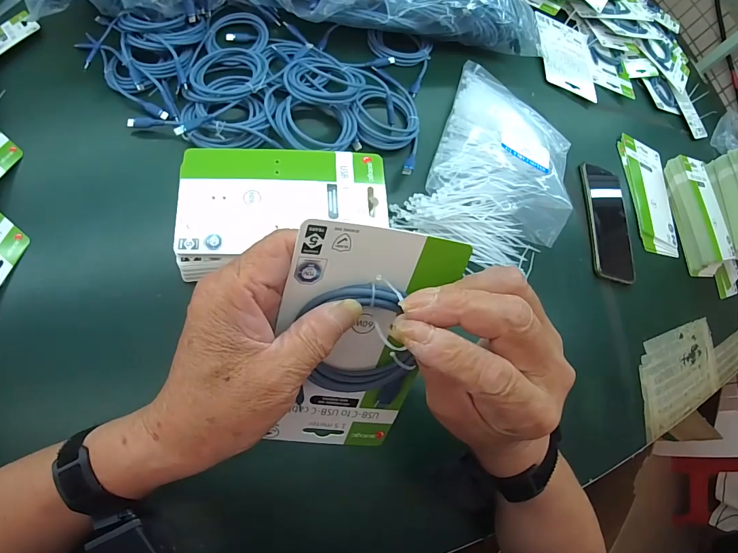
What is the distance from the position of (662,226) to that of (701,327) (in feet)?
0.58

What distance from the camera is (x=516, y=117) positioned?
1.497ft

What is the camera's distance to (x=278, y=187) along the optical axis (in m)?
0.34

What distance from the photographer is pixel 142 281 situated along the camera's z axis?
304mm

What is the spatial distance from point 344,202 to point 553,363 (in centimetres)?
22.7

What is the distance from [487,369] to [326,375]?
112mm

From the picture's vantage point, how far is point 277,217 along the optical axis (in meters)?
0.34

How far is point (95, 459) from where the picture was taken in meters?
0.17

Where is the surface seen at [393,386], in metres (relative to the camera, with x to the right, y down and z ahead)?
(0.017, 0.075, 0.278)

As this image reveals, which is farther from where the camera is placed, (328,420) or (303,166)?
(303,166)

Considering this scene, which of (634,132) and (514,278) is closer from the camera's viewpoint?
(514,278)

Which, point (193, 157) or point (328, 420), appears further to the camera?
point (193, 157)

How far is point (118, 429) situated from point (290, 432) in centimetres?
13.3

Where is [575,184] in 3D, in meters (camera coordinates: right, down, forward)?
(0.276, -0.125, 0.500)

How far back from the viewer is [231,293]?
18.7 centimetres

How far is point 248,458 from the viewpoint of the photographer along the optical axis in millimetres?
291

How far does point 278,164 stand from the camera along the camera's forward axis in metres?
0.35

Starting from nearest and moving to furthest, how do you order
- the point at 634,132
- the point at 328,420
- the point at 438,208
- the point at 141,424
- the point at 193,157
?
the point at 141,424 → the point at 328,420 → the point at 193,157 → the point at 438,208 → the point at 634,132

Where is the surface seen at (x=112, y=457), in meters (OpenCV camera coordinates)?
(-0.134, 0.094, 0.173)

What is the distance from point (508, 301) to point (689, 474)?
1.91m

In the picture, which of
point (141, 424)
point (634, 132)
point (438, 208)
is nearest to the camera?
point (141, 424)

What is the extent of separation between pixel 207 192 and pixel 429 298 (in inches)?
8.85

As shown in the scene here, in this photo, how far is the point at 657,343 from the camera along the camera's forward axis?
46.6 cm
